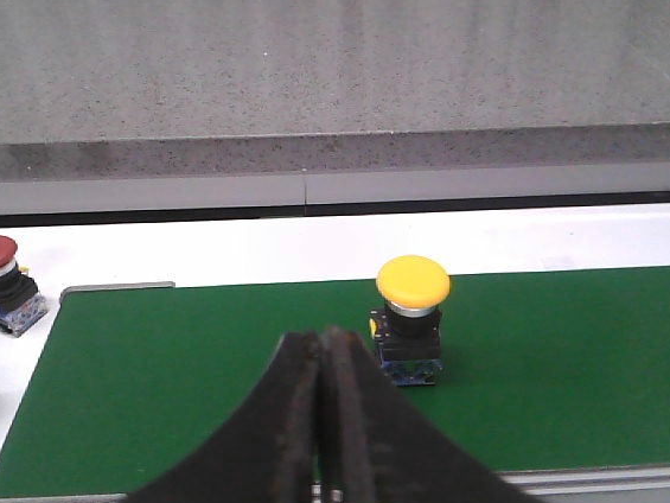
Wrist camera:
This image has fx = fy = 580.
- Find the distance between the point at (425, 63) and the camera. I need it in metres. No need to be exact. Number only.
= 0.64
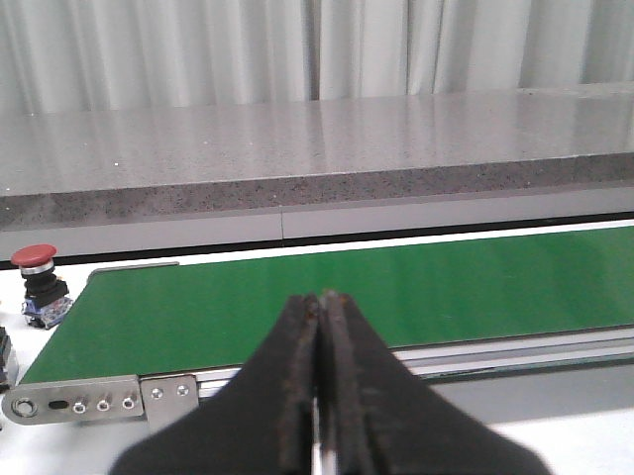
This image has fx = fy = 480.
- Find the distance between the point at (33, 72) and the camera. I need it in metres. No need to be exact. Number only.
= 1.01
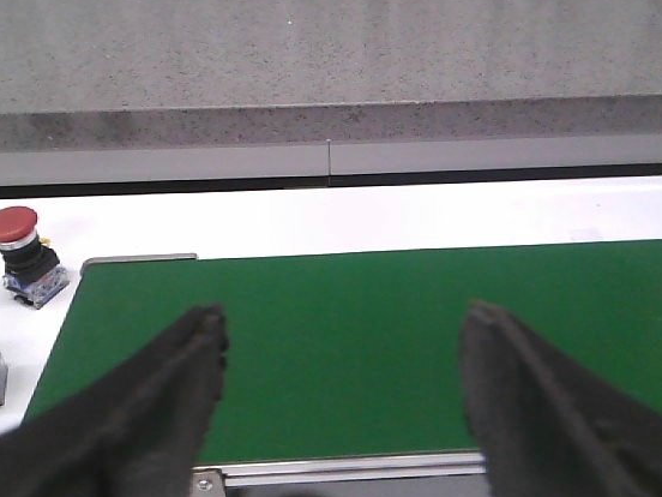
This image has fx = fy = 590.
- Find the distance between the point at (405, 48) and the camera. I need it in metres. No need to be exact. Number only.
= 0.60
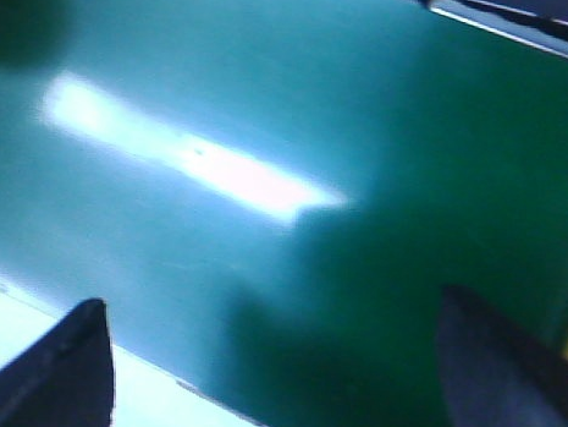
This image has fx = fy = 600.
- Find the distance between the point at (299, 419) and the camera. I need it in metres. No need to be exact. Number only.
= 0.20
